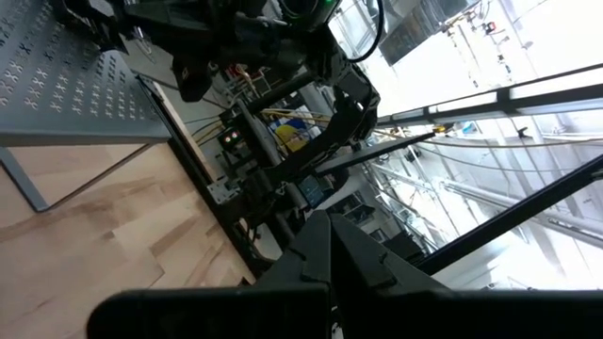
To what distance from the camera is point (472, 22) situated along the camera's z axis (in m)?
2.83

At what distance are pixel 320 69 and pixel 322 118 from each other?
43.93 inches

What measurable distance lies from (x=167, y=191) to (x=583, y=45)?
9.081ft

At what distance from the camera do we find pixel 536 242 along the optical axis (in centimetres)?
330.5

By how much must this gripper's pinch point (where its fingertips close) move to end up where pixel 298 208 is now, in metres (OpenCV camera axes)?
(-0.033, 0.118, 1.056)

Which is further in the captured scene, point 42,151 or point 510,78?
point 510,78

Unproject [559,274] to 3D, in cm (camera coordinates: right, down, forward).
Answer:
(268.2, 107.3, 317.4)

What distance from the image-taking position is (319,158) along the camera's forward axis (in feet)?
2.27

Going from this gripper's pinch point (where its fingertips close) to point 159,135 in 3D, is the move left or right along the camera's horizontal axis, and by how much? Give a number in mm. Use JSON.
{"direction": "left", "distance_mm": 145}

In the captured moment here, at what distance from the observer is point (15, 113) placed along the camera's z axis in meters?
0.14

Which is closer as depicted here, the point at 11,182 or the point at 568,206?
the point at 11,182

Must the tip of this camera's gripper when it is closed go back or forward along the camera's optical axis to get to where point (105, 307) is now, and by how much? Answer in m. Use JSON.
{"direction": "back", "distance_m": 0.074}

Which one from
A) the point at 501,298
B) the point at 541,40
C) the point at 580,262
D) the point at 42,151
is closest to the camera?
the point at 501,298

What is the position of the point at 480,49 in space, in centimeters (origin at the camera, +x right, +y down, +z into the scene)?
(165.6, -116.0, 284.7)

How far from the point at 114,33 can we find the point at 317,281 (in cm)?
30.1

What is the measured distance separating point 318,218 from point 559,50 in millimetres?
2966

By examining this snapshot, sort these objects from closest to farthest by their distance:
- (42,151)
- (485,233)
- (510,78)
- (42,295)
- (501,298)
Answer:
(501,298) → (42,295) → (42,151) → (485,233) → (510,78)

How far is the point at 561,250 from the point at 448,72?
7.101 feet

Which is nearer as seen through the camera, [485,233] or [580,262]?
[485,233]

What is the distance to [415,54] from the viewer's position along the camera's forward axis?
3659mm

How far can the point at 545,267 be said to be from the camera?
3.26 m

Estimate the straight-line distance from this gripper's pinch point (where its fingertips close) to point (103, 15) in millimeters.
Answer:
265

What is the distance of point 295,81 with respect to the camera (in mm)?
1156

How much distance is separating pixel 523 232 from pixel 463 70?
1930 mm

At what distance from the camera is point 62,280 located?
0.29 m

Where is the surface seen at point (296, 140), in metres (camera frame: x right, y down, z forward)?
(-0.038, -0.152, 1.462)

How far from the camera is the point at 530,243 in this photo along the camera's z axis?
131.18 inches
